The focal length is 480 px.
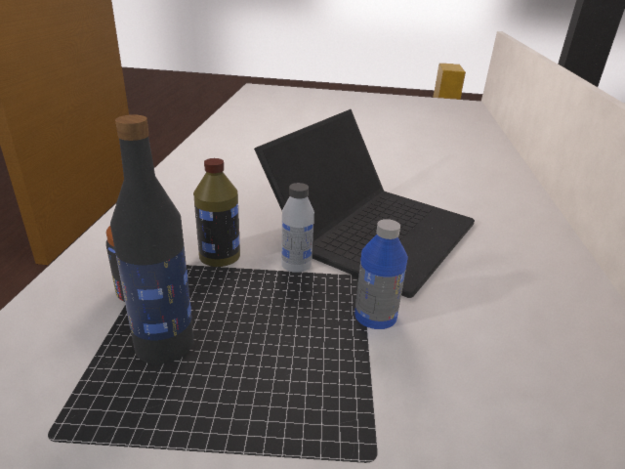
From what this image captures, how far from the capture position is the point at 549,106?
1.149 metres

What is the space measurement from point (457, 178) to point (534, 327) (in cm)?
54.2

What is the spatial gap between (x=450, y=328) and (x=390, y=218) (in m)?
0.308

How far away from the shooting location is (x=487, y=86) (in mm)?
1758

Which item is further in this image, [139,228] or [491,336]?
[491,336]

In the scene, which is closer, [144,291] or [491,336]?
[144,291]

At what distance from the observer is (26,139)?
1705mm

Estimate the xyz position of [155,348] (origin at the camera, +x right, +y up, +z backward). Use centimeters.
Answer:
(-19.2, -14.0, -58.3)

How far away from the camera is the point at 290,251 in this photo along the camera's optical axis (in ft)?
2.512

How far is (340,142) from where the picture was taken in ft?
3.159

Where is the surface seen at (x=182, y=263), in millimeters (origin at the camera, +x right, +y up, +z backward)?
(-152, -34, -556)

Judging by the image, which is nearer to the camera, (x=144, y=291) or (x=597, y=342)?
(x=144, y=291)

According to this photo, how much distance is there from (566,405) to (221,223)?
532 millimetres

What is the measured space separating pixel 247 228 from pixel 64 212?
1.404m

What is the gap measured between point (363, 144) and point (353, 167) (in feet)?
0.257

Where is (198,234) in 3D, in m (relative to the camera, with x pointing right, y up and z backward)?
(-0.185, 0.001, -0.772)

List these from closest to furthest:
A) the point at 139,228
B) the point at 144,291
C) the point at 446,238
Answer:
the point at 139,228 < the point at 144,291 < the point at 446,238

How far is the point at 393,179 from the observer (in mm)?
1136

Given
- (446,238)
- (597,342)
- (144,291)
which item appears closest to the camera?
(144,291)

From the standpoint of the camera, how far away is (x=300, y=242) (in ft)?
2.479

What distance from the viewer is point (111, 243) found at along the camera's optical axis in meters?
0.647

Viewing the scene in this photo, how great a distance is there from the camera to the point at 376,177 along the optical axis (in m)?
1.036

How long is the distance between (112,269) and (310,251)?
29.8 cm
